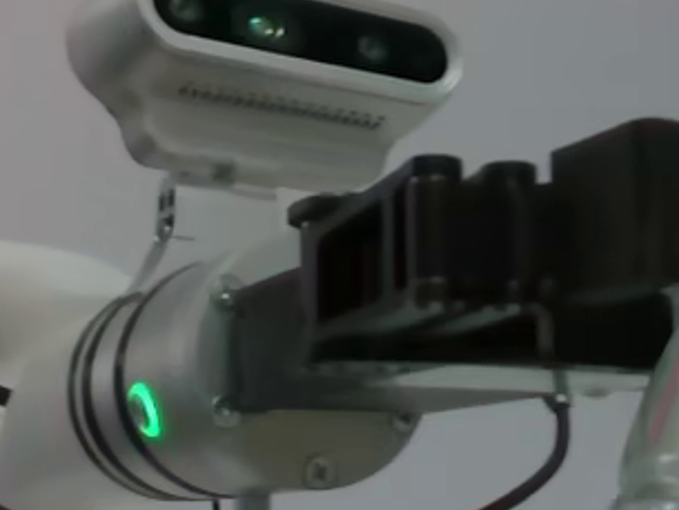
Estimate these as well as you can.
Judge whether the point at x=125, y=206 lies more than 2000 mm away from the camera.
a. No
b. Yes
a. No
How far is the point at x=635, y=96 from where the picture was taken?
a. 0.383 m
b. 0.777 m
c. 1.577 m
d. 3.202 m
b. 0.777 m
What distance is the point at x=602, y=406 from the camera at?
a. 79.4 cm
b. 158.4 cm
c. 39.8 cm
a. 79.4 cm
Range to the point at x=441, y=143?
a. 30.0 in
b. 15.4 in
a. 30.0 in
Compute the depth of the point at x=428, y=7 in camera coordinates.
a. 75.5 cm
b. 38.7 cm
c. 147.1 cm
a. 75.5 cm
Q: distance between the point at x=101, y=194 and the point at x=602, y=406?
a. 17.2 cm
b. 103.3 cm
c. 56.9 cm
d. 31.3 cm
d. 31.3 cm
